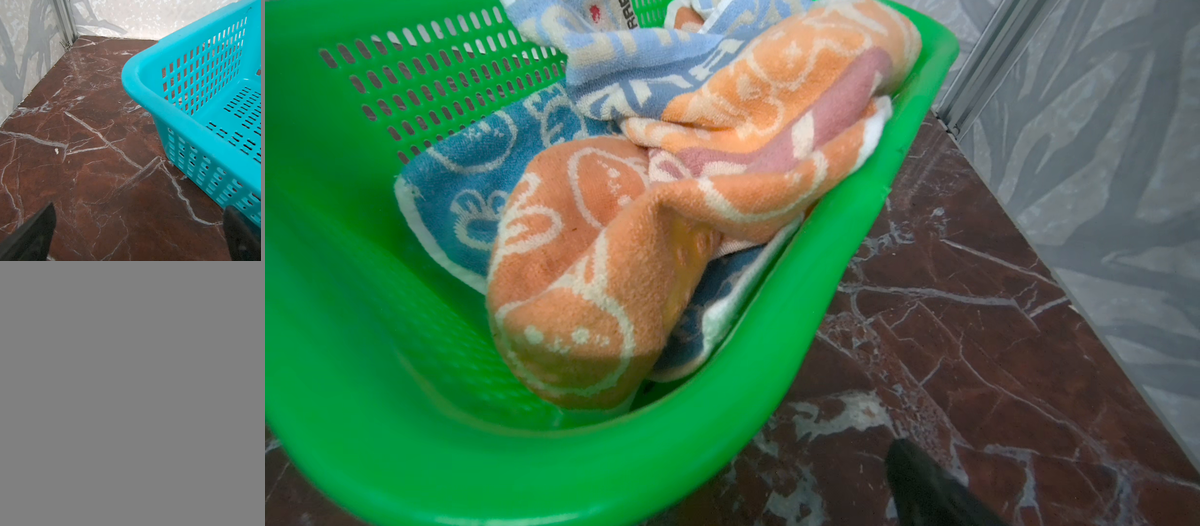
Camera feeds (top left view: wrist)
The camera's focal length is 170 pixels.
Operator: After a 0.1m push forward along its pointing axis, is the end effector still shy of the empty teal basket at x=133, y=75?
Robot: no
